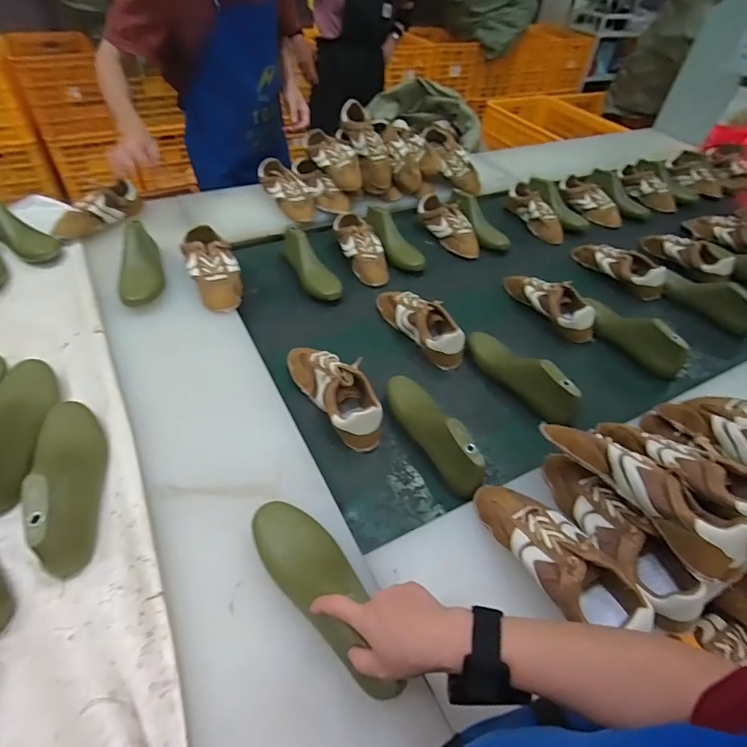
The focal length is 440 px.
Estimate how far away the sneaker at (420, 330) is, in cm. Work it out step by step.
Opposite edges: (382, 292), (461, 363)
True size parallel to the image plane ≈ 21.7 cm
Size in the image = √((461 - 382)² + (363 - 292)²) = 106 px
Distance from the camera = focal length · true size / size in the image = 440 · 21.7 / 106 = 90.1 cm
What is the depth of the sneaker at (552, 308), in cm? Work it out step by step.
Opposite edges: (508, 276), (592, 340)
True size parallel to the image plane ≈ 23.8 cm
Size in the image = √((592 - 508)² + (340 - 276)²) = 106 px
Distance from the camera = focal length · true size / size in the image = 440 · 23.8 / 106 = 98.8 cm
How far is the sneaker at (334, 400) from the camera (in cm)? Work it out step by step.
Opposite edges: (294, 348), (376, 446)
True size parallel to the image plane ≈ 22.0 cm
Size in the image = √((376 - 294)² + (446 - 348)²) = 128 px
Distance from the camera = focal length · true size / size in the image = 440 · 22.0 / 128 = 75.6 cm
